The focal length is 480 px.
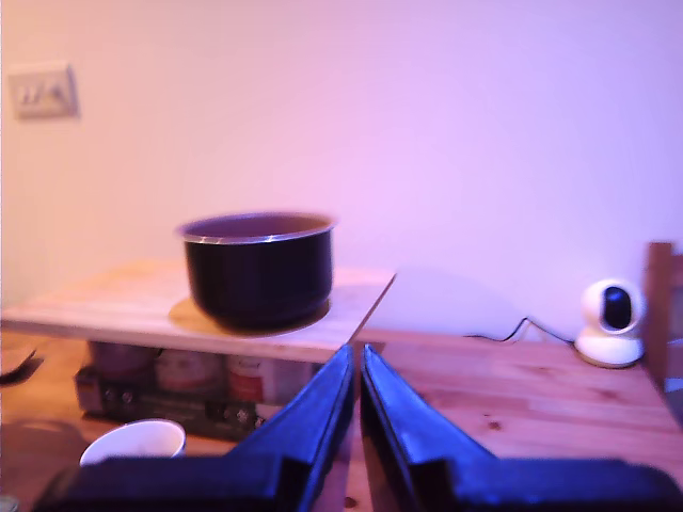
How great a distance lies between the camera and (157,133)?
0.884 metres

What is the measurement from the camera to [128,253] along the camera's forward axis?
0.967 meters

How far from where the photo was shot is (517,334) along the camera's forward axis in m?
0.827

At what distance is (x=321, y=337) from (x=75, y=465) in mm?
313

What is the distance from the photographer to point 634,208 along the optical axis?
2.399 feet

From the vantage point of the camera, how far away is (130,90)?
875 mm

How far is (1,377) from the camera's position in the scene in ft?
2.440

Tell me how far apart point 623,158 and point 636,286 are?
0.199m

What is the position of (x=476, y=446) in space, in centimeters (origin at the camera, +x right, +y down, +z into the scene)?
(2.2, 3.2, 8.3)

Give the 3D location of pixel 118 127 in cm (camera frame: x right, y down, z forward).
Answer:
(-42.1, -23.7, 90.0)

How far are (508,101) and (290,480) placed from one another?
764 mm

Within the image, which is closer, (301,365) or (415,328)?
(301,365)

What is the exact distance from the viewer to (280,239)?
1.600 feet

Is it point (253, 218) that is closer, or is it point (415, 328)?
point (253, 218)

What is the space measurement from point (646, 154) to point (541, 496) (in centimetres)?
79.4

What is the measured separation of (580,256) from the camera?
0.769 m

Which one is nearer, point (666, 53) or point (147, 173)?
point (666, 53)

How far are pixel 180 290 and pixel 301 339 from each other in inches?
10.48

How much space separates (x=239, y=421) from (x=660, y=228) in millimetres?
657

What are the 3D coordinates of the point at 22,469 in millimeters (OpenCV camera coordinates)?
(-358, 237, 535)

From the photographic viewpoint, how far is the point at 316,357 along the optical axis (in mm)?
482
